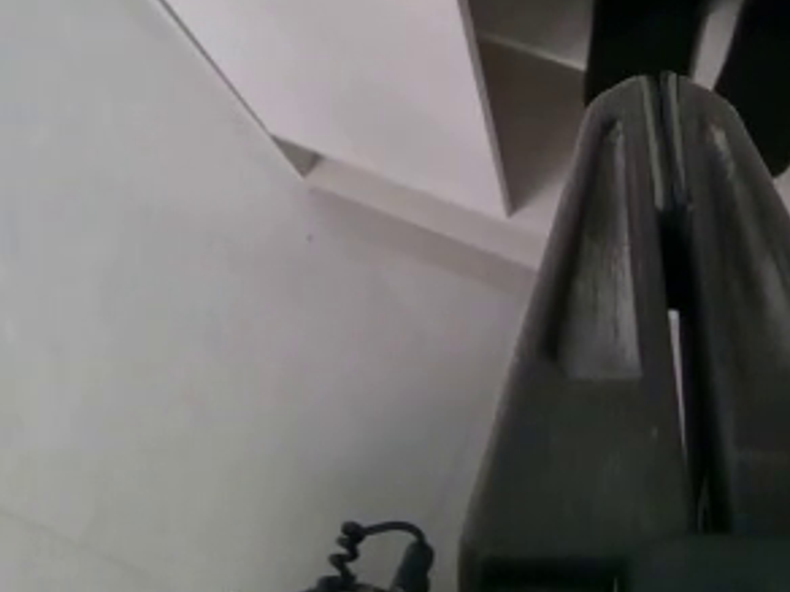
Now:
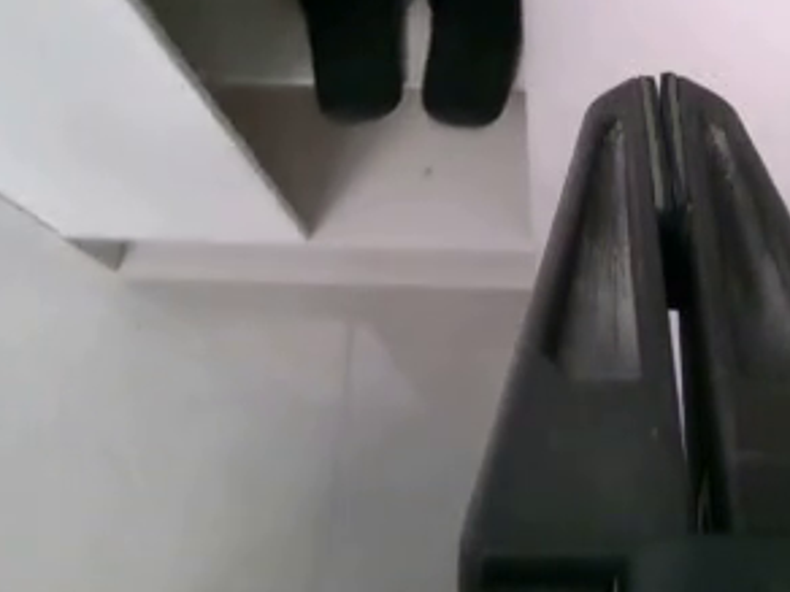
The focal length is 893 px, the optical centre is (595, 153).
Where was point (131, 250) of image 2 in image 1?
[322, 163]
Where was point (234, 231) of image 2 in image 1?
[439, 188]
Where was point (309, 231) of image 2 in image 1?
[513, 207]
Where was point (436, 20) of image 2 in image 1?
[738, 39]
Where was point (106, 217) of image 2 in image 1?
[321, 135]
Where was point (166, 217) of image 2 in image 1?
[379, 154]
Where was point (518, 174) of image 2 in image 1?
hidden
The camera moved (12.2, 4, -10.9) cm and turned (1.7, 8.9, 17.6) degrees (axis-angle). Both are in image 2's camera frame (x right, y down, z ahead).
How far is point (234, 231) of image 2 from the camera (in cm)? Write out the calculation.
Same point in image 1: (439, 188)
Lens distortion: small
Corrected for the turn = (439, 188) rotated by (-1.7, -8.9, -17.6) degrees = (316, 285)
Shift in x = 316 - 234 = 82 px
Pixels from centre = 316 - 595 = -279 px
Depth = (focal length * move right - pixels from centre * move ahead) / shift = (893 * 12.2 - (-279) * (-10.9)) / 82 = (10894.6 - 3041.1) / 82 = 7853.5 / 82 = 95.8 cm
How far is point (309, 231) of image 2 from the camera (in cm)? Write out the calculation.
Same point in image 1: (513, 207)
Lens distortion: small
Corrected for the turn = (513, 207) rotated by (-1.7, -8.9, -17.6) degrees = (397, 279)
Shift in x = 397 - 309 = 88 px
Pixels from centre = 397 - 595 = -198 px
Depth = (focal length * move right - pixels from centre * move ahead) / shift = (893 * 12.2 - (-198) * (-10.9)) / 88 = (10894.6 - 2158.2) / 88 = 8736.4 / 88 = 99.3 cm
